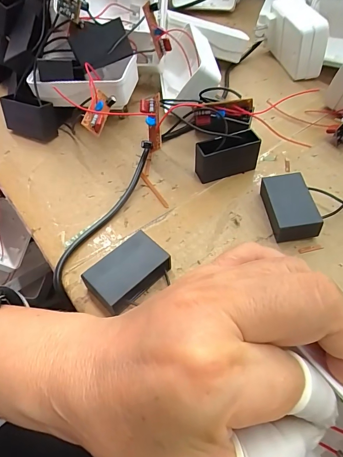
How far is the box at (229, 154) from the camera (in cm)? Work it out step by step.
Edge pixels: (194, 164), (260, 147)
Real size: about 5.3 cm
Size in the image = sqrt((260 - 194)^2 + (164 - 147)^2) = 68 px
Focal length: about 320 px
Depth = focal length * real size / size in the image = 320 * 5.3 / 68 = 24.9 cm
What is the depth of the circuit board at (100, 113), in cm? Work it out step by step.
Edge pixels: (105, 95), (88, 131)
Real size: about 3.1 cm
Size in the image = sqrt((105 - 88)^2 + (131 - 95)^2) = 40 px
Depth = focal length * real size / size in the image = 320 * 3.1 / 40 = 24.8 cm
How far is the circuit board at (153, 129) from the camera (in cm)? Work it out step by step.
Edge pixels: (150, 97), (151, 152)
Real size: about 4.3 cm
Size in the image = sqrt((151 - 150)^2 + (152 - 97)^2) = 55 px
Depth = focal length * real size / size in the image = 320 * 4.3 / 55 = 25.0 cm
